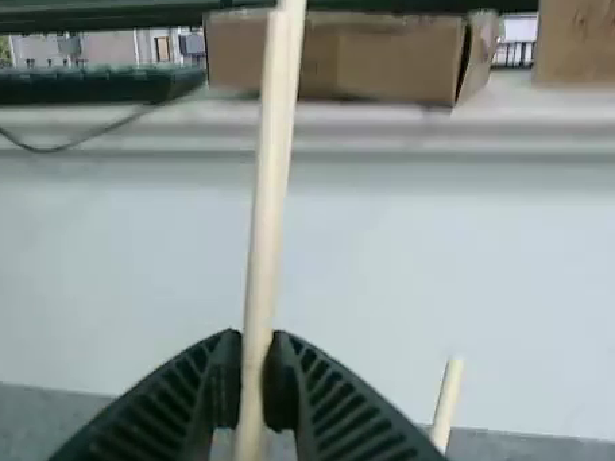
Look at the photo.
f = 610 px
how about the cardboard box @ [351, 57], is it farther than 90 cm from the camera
No
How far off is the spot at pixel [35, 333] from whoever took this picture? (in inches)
21.8 in
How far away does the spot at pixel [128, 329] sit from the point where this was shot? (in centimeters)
52.9 cm
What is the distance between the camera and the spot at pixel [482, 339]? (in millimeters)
459 mm
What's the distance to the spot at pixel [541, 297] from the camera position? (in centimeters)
43.8 cm
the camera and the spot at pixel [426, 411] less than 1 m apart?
Yes
